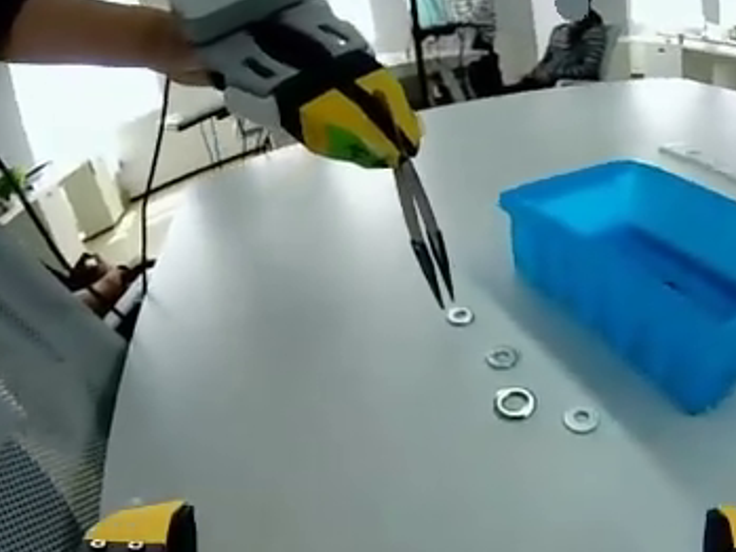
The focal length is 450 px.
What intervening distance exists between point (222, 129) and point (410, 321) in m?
4.23

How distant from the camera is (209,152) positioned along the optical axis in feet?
13.37

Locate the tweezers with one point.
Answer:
(424, 241)

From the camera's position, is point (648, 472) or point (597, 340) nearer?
point (648, 472)

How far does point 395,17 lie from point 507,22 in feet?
3.72

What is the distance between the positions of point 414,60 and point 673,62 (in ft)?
5.96

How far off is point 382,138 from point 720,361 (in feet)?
0.54

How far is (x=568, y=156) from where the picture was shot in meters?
0.44

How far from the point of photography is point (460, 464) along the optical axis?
166 mm

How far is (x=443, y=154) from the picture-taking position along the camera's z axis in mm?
523

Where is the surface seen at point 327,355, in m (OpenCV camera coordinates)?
(-0.023, 0.044, 0.249)

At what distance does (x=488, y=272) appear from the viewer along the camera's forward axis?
281 mm

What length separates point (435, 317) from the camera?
255 mm

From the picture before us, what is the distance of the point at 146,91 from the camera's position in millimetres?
3754

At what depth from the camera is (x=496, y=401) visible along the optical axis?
0.623 ft

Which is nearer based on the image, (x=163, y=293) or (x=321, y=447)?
(x=321, y=447)

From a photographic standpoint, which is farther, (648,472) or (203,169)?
(203,169)

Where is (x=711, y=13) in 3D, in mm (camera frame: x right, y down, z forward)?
(3906, -3405, 3522)
